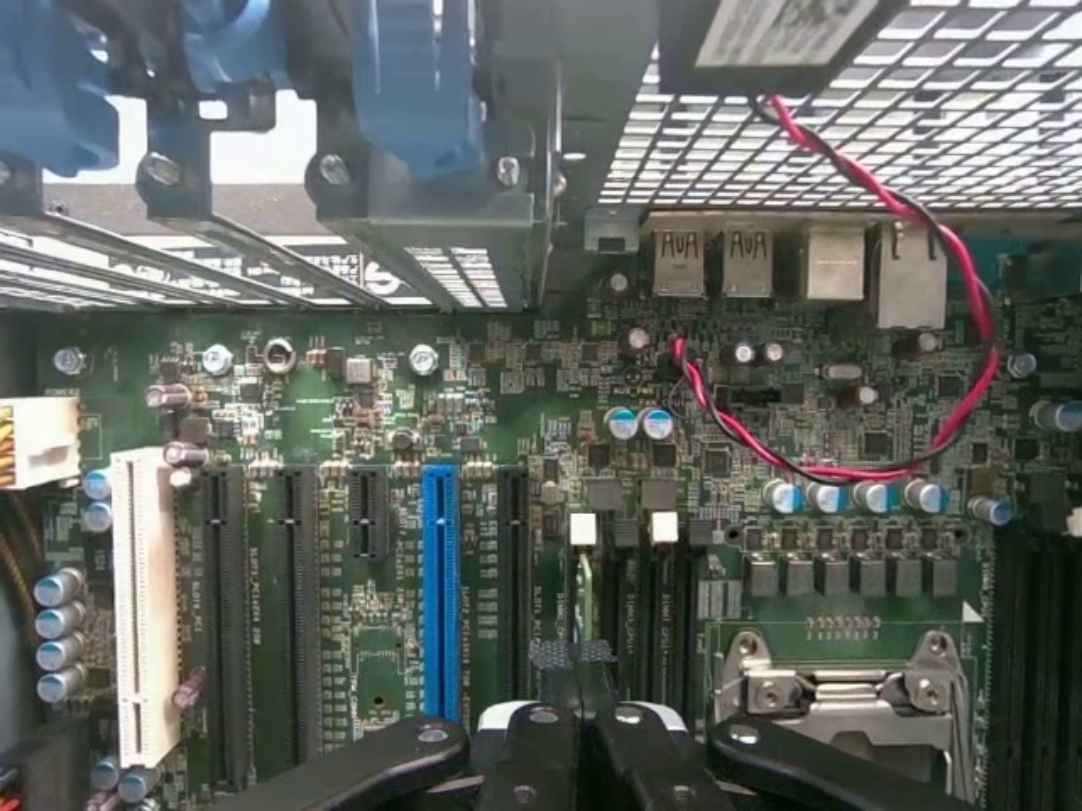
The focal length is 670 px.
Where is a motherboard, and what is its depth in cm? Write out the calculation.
Location: (399, 502)
Opposite edges: (47, 551), (992, 538)
Size in pixels = sqrt((992 - 47)**2 + (551 - 538)**2) = 945 px
Real size ~ 27.5 cm
Depth = focal length * real size / size in pixels = 670 * 27.5 / 945 = 19.5 cm
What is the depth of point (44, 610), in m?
0.183
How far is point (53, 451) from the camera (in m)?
0.178
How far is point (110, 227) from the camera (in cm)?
9.3
